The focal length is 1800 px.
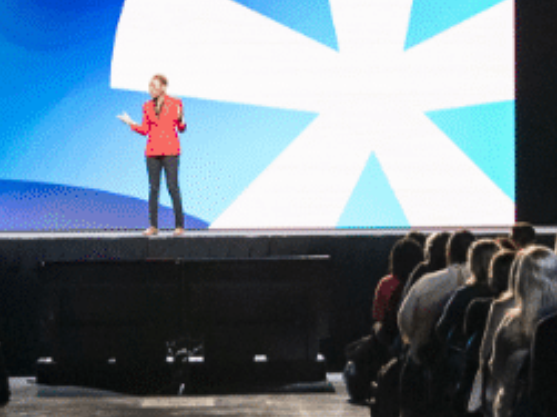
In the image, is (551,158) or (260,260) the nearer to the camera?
(260,260)

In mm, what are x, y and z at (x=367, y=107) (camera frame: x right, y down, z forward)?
(673, -769, 13823)

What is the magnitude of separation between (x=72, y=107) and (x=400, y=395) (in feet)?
22.4

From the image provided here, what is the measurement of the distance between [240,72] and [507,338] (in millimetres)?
8238

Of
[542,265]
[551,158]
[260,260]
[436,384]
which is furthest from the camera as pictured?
[551,158]

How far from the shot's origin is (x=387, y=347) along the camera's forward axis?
29.3 feet

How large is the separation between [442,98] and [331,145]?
920 mm

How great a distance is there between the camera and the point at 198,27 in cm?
1390

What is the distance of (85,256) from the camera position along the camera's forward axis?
38.7 ft

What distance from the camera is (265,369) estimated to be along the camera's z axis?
1023cm

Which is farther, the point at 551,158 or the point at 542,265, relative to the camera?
the point at 551,158

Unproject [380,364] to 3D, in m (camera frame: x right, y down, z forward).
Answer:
(0.50, 0.78, 8.98)

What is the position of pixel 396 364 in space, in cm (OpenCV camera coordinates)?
(53, 71, 825)

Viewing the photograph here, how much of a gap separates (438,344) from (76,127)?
7.12m

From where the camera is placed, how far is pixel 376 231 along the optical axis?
1191cm

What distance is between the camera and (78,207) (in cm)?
1418

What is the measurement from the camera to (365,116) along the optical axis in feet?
45.3

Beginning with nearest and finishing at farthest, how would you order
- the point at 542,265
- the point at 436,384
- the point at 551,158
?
the point at 542,265 < the point at 436,384 < the point at 551,158

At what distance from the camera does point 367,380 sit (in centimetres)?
939

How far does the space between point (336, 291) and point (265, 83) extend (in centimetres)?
297

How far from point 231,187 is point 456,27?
2095 mm

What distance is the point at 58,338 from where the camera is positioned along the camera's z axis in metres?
10.4
